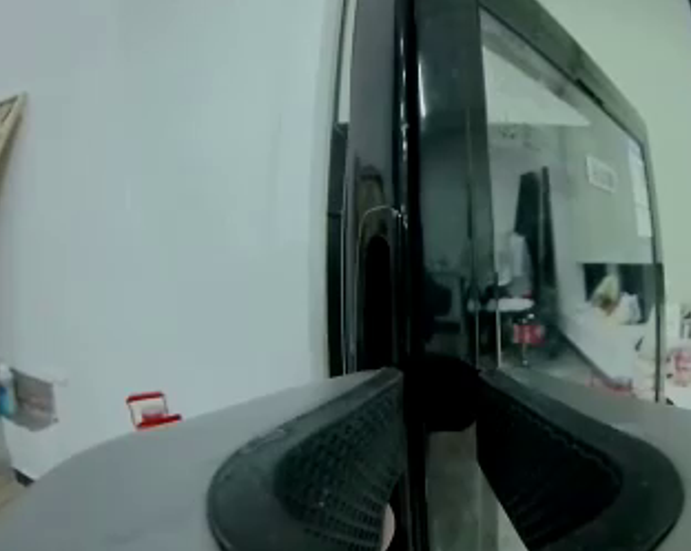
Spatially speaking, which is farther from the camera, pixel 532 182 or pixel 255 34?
pixel 255 34

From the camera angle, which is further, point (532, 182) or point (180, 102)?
point (180, 102)

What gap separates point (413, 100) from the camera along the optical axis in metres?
0.10

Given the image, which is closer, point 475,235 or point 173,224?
point 475,235

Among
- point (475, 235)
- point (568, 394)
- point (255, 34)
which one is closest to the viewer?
point (568, 394)

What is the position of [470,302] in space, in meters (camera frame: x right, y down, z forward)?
(0.040, 0.010, 0.106)

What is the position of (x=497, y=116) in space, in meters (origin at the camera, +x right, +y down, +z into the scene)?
(0.056, -0.060, 0.108)

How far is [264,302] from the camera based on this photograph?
98.0 centimetres

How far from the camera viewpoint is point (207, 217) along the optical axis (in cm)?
98.8

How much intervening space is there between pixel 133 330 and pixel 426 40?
1193mm

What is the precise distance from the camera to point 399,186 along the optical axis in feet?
0.32

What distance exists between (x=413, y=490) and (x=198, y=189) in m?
1.05

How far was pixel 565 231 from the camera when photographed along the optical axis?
12.6 centimetres

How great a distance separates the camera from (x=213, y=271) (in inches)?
39.15

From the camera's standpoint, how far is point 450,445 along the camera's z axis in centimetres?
10.6

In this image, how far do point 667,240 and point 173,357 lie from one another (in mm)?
1862

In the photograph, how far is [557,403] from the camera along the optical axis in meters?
0.07

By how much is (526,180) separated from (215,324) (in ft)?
3.32

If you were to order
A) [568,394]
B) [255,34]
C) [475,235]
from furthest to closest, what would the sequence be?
[255,34], [475,235], [568,394]

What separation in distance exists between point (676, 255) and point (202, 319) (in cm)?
178.5

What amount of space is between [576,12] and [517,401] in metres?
1.73

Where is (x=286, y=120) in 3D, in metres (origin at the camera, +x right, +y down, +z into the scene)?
(-0.191, -0.451, 0.942)

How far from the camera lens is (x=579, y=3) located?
0.93 m
